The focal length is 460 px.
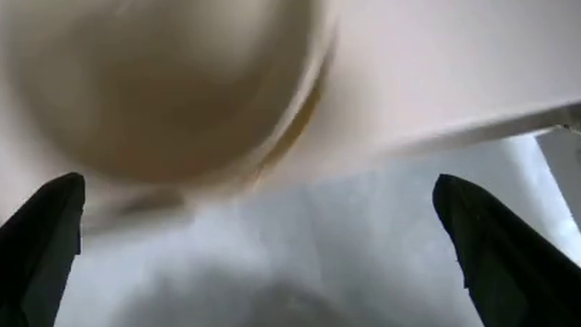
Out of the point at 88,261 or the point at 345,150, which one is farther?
the point at 88,261

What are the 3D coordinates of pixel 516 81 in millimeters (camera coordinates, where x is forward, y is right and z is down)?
(220, 98, -35)

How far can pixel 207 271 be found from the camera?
667mm

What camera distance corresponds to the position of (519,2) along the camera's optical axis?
0.22 m

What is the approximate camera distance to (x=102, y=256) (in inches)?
27.76

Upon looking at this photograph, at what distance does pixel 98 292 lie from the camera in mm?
707

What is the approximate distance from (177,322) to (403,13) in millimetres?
591

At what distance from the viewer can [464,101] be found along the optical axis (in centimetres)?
22.4

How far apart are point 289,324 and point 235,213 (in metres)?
0.17

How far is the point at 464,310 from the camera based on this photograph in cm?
59.3

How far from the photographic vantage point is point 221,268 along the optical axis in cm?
66.2

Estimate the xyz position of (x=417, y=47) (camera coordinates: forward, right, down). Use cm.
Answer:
(22.9, 5.8, -5.4)

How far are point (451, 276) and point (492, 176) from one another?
132mm

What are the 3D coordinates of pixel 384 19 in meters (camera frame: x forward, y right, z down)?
(0.232, 0.043, -0.068)

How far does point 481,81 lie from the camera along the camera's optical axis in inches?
8.77

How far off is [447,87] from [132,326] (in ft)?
2.10

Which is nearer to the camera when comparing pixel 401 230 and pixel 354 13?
pixel 354 13

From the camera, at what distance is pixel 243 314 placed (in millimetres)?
656

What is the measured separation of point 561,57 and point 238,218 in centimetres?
49.5

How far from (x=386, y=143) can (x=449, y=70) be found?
0.04 m

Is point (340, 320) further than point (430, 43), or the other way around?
point (340, 320)
